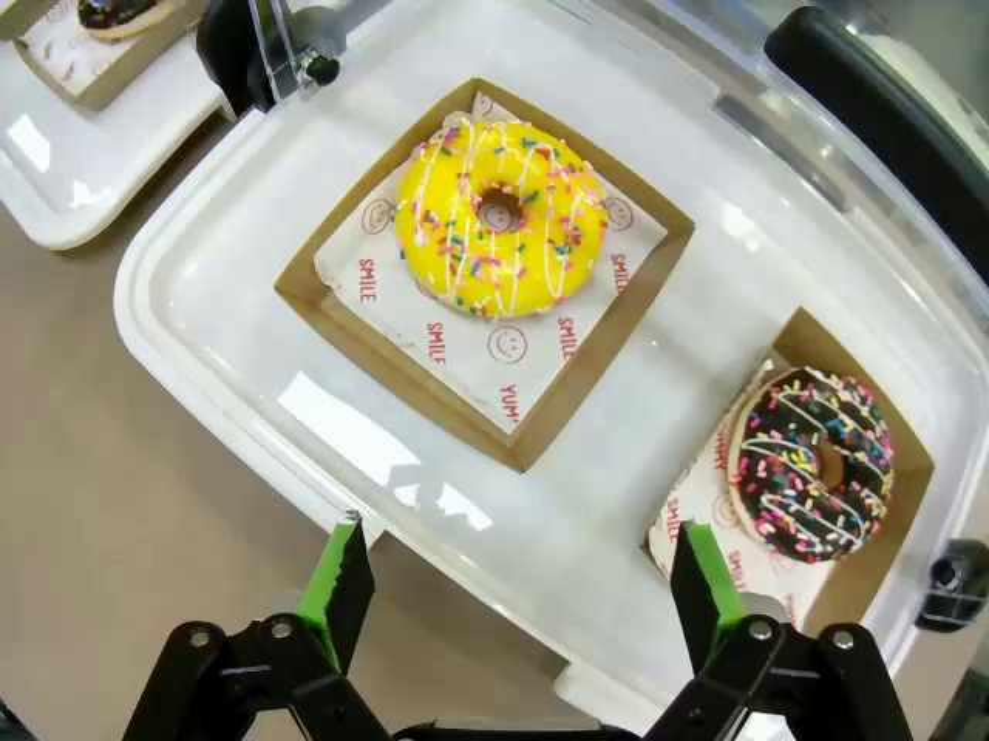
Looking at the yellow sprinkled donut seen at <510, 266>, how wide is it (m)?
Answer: Probably around 0.090 metres.
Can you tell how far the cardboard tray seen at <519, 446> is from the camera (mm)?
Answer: About 234 millimetres from the camera.
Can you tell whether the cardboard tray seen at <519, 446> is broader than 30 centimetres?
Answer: No
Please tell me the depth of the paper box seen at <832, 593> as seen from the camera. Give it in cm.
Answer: Its depth is about 24.5 centimetres.
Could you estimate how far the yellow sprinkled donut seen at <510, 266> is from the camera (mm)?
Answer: About 226 millimetres.
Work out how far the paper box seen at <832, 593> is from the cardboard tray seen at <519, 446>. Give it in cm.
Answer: It comes to 18.9 centimetres.
